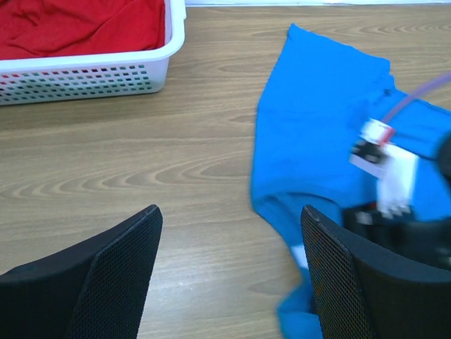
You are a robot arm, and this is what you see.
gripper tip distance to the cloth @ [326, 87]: 36.8 cm
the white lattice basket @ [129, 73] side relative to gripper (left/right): left
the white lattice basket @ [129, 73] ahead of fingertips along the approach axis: 24.3 cm
